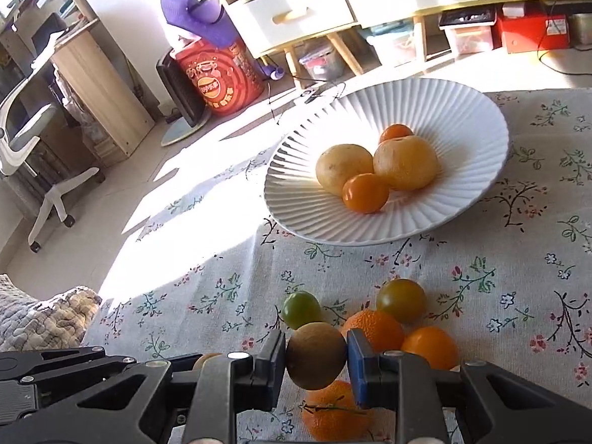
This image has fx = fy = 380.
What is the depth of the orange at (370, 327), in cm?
22.3
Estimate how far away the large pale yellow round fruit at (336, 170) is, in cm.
31.3
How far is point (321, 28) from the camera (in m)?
1.021
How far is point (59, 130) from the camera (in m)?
1.523
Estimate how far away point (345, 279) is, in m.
0.272
